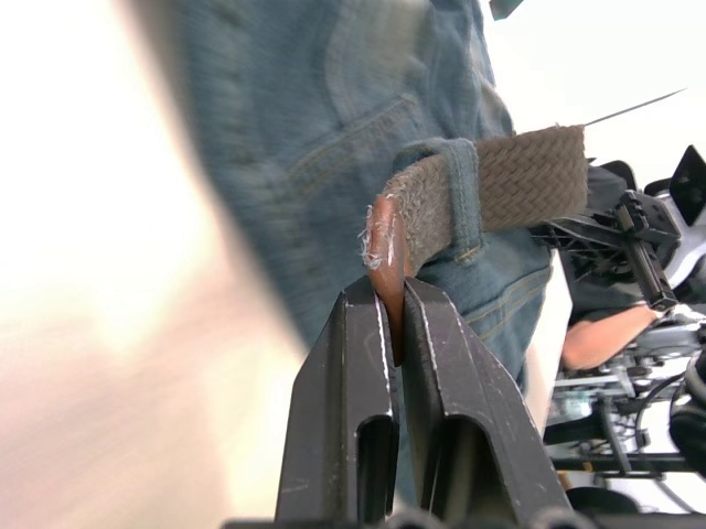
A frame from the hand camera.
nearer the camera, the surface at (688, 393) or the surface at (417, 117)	The surface at (417, 117)
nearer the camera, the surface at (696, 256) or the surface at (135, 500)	The surface at (135, 500)
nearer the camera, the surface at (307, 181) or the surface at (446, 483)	The surface at (446, 483)
